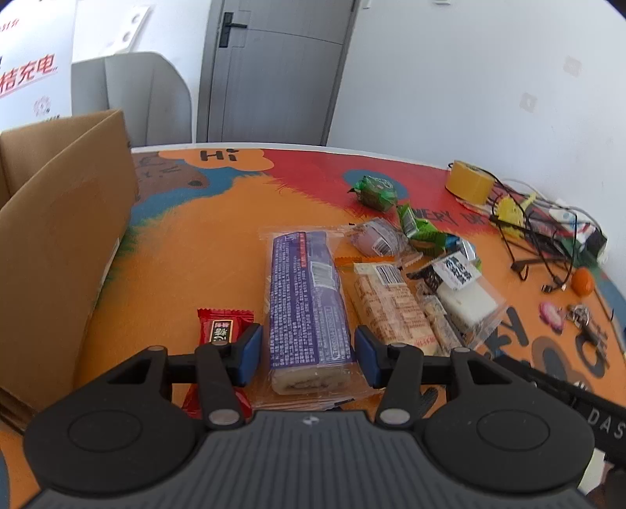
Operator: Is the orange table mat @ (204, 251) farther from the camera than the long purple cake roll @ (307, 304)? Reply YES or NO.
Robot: YES
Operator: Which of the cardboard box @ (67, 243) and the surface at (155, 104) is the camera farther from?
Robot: surface at (155, 104)
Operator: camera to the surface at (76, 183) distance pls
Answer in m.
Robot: 0.110
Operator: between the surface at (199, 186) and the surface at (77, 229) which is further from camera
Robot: surface at (199, 186)
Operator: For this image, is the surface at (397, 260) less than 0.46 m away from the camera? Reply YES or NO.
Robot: YES
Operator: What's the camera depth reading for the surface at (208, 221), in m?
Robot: 0.248
